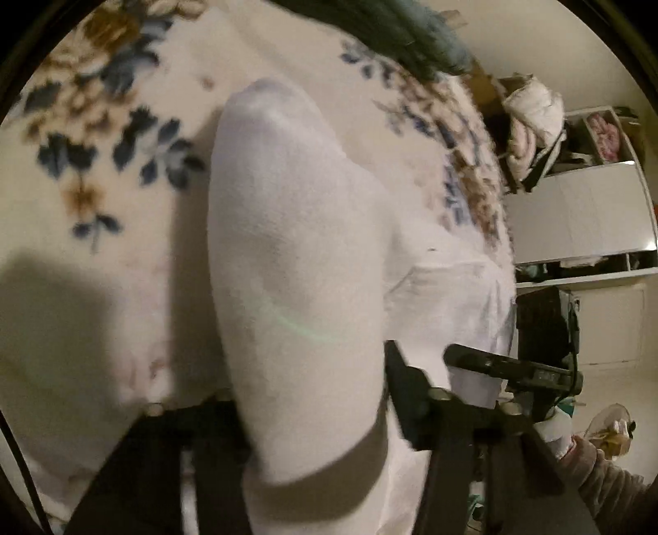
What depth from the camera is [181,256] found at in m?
0.093

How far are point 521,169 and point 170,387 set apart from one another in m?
1.788

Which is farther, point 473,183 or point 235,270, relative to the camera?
point 473,183

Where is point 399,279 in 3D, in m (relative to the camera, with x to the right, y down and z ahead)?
(0.042, 0.000, 0.151)

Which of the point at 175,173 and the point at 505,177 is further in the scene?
the point at 505,177

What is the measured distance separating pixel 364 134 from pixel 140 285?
16.7 centimetres

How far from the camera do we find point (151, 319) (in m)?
0.085

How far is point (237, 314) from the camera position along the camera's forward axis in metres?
0.081

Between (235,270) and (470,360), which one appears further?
(470,360)

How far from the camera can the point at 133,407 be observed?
7.5 cm

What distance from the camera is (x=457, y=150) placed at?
28.5cm

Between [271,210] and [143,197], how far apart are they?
61mm

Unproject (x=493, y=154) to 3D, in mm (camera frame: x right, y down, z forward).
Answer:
(399, -305, 473)

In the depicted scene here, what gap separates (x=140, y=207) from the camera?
0.082 metres

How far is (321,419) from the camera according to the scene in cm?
7.9

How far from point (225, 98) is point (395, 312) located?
0.512 ft

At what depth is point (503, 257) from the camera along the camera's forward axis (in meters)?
0.388
